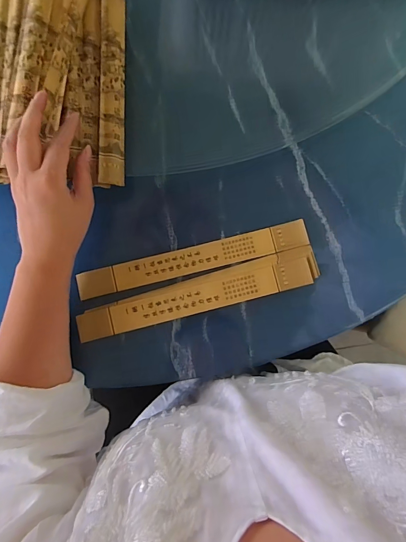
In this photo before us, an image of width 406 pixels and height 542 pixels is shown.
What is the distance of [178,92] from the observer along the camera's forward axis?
1.393 feet

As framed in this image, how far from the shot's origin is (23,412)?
32.0 centimetres

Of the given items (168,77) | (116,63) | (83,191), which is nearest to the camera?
(83,191)

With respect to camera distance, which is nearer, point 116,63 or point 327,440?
point 327,440

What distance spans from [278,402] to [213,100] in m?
0.350

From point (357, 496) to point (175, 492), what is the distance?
122 millimetres

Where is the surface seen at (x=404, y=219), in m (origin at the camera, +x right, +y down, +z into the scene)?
(0.242, -0.062, 0.424)

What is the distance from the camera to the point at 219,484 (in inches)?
10.32

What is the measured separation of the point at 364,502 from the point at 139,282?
0.920 feet

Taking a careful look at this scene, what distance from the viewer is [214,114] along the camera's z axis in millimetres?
424

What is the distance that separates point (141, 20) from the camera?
16.80 inches

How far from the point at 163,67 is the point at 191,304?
0.972 ft

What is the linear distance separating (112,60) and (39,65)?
0.076 meters

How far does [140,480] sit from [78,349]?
6.48 inches

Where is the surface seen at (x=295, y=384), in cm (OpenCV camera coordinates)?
(8.5, 10.5, 33.0)

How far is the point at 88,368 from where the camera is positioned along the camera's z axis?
0.392 m

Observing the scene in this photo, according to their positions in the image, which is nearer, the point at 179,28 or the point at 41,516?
the point at 41,516

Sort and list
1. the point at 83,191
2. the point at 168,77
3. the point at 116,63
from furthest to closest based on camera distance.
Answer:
the point at 168,77
the point at 116,63
the point at 83,191

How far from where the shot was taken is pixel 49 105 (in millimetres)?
339

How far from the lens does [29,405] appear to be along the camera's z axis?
1.052 ft

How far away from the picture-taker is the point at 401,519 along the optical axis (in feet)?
0.649

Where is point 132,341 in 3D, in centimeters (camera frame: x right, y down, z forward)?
(-8.1, 8.1, 40.2)
